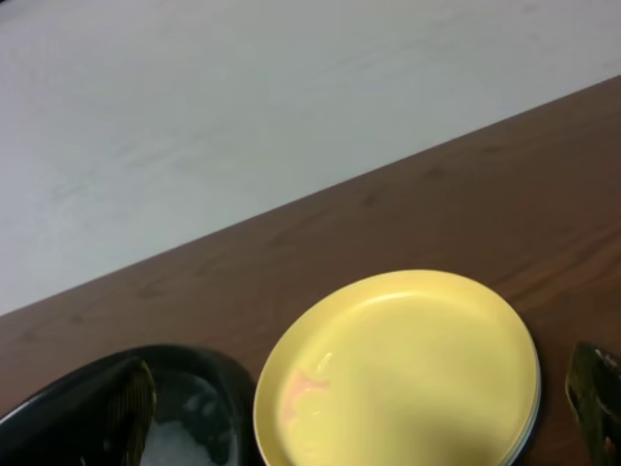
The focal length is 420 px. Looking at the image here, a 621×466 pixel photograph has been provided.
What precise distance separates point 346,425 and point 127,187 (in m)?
0.512

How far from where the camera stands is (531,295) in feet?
1.017

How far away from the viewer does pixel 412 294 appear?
336mm

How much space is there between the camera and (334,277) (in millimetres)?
444

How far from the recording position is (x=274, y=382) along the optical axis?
317 millimetres

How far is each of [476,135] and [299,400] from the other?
470mm

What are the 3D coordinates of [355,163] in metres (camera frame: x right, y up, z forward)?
(0.069, 0.104, 0.630)

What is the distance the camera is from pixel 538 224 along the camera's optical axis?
37.6cm

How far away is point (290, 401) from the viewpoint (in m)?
0.306

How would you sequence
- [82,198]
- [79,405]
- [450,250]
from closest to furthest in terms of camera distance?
1. [79,405]
2. [450,250]
3. [82,198]

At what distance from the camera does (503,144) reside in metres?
0.541

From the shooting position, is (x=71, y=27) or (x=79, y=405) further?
(x=71, y=27)

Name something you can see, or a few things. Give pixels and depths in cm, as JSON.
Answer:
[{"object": "pale yellow plate", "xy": [397, 369], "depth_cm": 29.5}]

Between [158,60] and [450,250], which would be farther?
[158,60]

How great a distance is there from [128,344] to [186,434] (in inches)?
7.90

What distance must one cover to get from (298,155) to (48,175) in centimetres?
36.2

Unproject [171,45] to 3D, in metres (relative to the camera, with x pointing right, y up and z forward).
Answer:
(-0.178, 0.241, 0.556)

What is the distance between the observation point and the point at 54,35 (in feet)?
1.818
